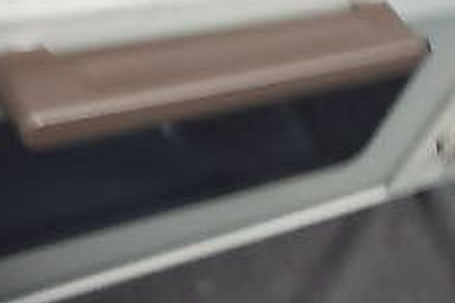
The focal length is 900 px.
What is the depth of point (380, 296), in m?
0.472
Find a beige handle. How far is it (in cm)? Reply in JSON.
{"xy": [60, 98], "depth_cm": 23.6}
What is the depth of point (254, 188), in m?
0.403
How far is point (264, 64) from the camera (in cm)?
26.9
